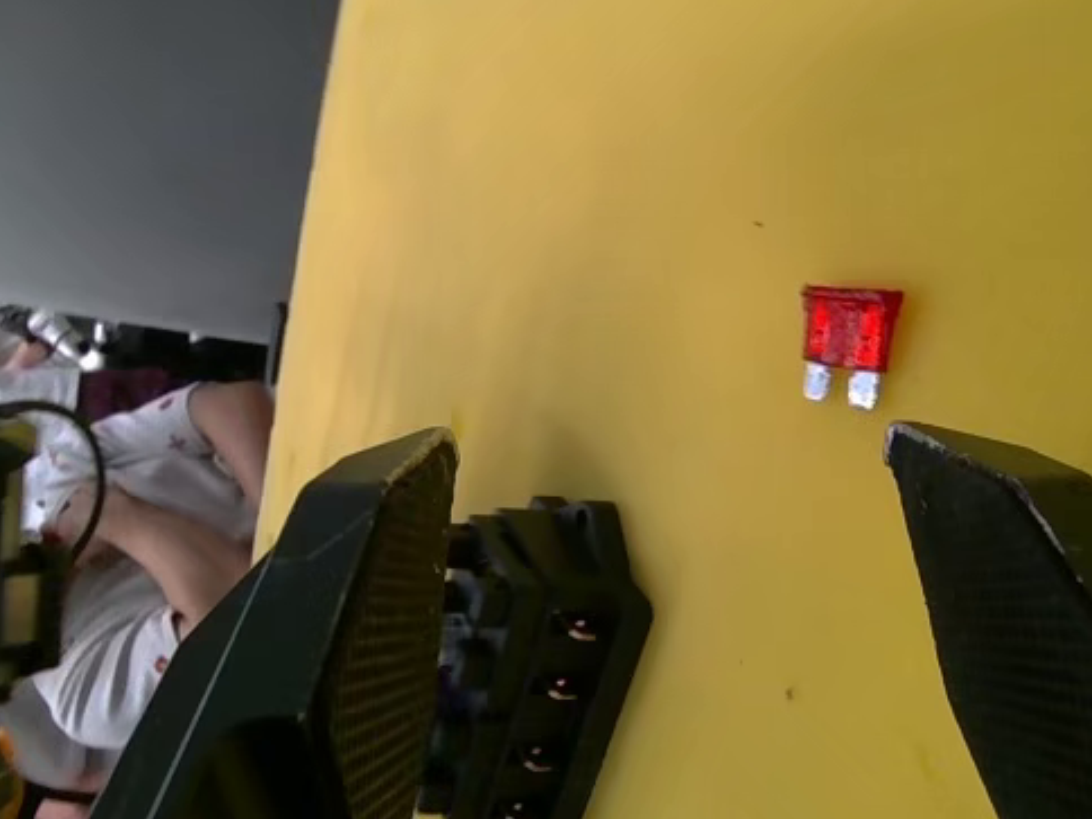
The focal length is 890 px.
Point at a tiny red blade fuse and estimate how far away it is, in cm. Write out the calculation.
Location: (849, 321)
Opposite edges: (848, 400), (854, 289)
Apparent span = sqrt((854 - 848)^2 + (400 - 289)^2) = 111 px
Actual span ≈ 1.8 cm
Depth = focal length * actual span / apparent span = 890 * 1.8 / 111 = 14.4 cm
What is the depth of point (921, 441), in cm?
10.0
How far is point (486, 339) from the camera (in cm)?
28.7
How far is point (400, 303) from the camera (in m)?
0.38
